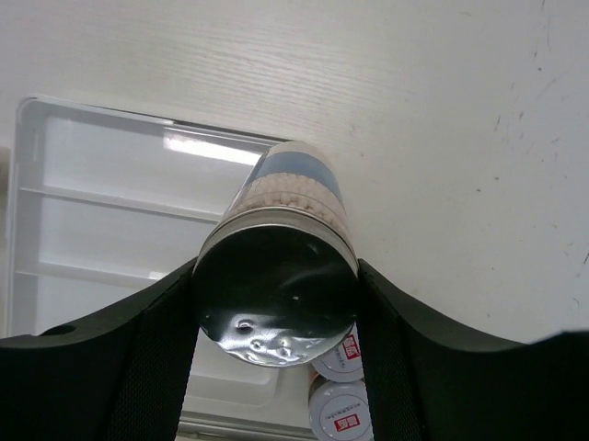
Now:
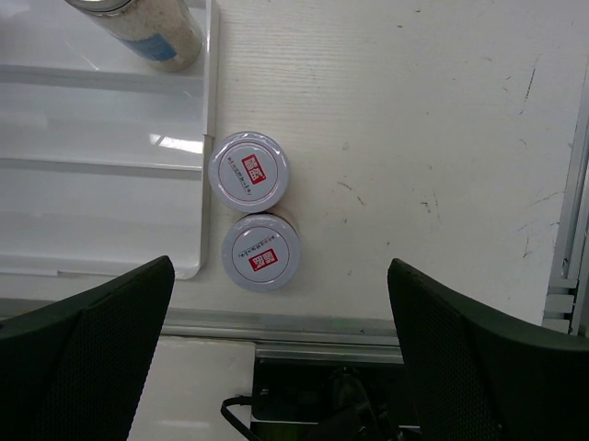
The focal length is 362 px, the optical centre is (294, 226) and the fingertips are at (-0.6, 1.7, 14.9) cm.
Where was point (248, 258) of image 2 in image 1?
[334, 420]
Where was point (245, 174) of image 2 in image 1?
[341, 350]
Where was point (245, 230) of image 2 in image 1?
[334, 396]
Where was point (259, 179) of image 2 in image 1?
[354, 356]
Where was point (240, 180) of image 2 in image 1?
[337, 355]
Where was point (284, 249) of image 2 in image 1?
[367, 415]
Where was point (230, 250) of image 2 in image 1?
[319, 412]
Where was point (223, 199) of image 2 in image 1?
[318, 369]
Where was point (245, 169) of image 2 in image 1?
[343, 347]
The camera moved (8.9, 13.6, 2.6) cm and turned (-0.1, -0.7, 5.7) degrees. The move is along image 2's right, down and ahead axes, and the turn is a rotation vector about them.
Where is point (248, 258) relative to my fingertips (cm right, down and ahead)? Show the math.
In image 1: (334, 420)
Lens distortion: small
Without the rotation = (334, 420) rotated by (0.1, 0.7, -5.7) degrees = (358, 414)
Parallax in y = 414 - 258 = 156 px
Pixels from centre = 414 - 226 = 188 px
Depth = (focal length · move down - pixels from centre · move ahead) / parallax = (362 · 13.6 - 188 · 2.6) / 156 = (4923.2 - 488.8) / 156 = 4434.4 / 156 = 28.4 cm
Right of the camera = (x - centre x) · depth / focal length = (248 - 294) · 28.4 / 362 = -3.6 cm
Down from the camera = (y - centre y) · depth / focal length = (258 - 226) · 28.4 / 362 = 2.5 cm
Offset = (right, down, depth) - fingertips = (-3.6, 2.5, 28.4) - (-0.6, 1.7, 14.9) = (-3.0, 0.8, 13.5) cm
Between the fingers? no
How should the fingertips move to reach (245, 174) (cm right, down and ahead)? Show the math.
In image 1: (341, 350)
Lens distortion: small
Without the rotation = (341, 350) rotated by (0.1, 0.7, -5.7) degrees = (358, 344)
Parallax in y = 344 - 174 = 170 px
Pixels from centre = 344 - 226 = 118 px
Depth = (focal length · move down - pixels from centre · move ahead) / parallax = (362 · 13.6 - 118 · 2.6) / 170 = (4923.2 - 306.8) / 170 = 4616.4 / 170 = 27.2 cm
Right of the camera = (x - centre x) · depth / focal length = (245 - 294) · 27.2 / 362 = -3.7 cm
Down from the camera = (y - centre y) · depth / focal length = (174 - 226) · 27.2 / 362 = -3.9 cm
Offset = (right, down, depth) - fingertips = (-3.7, -3.9, 27.2) - (-0.6, 1.7, 14.9) = (-3.1, -5.6, 12.3) cm
Between the fingers? no
